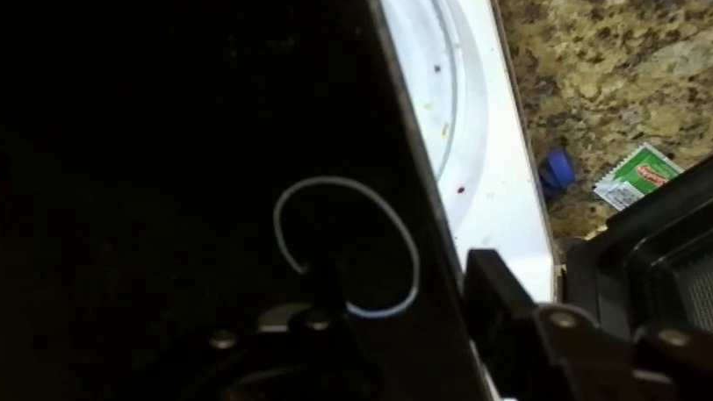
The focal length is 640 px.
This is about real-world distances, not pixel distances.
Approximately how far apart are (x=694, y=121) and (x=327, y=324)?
0.360m

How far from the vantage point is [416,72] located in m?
0.375

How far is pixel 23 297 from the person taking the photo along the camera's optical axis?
0.206 meters

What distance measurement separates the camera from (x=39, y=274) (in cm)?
19.9

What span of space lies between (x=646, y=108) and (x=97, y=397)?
1.162 ft

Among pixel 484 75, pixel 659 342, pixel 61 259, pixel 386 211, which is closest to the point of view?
pixel 659 342

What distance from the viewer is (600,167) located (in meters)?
0.437

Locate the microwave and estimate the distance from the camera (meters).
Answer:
(119, 134), 0.167 meters

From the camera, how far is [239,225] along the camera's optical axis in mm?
170

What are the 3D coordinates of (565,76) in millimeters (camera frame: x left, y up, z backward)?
(-128, 76, -418)

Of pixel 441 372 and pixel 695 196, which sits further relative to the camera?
pixel 695 196

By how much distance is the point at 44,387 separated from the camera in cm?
22.6

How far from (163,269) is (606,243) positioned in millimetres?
306

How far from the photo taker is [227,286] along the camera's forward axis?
0.593 ft

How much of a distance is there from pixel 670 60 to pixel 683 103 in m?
0.028

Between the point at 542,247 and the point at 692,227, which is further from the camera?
the point at 542,247

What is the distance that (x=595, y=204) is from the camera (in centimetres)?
44.7

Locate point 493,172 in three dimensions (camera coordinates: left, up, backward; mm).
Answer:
(-80, 16, -396)
